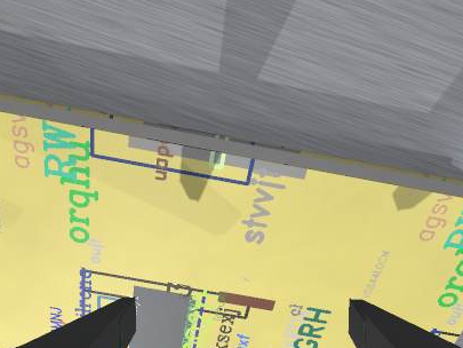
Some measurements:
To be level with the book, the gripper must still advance 1 in.
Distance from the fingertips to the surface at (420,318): 4 in.
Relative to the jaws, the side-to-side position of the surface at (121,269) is 2 in left.
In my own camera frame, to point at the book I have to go up.
